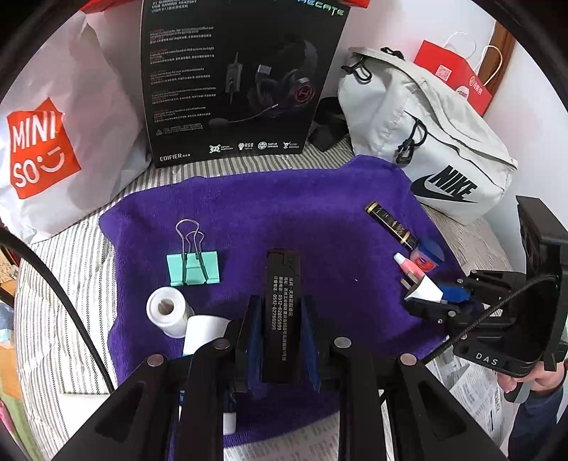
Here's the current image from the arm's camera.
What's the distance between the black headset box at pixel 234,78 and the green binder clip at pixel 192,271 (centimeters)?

19.6

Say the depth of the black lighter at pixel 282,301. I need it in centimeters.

11.7

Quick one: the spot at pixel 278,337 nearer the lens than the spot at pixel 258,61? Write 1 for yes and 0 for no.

1

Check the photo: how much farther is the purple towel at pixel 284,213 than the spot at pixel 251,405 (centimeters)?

10.0

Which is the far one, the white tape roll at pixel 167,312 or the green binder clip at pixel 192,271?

green binder clip

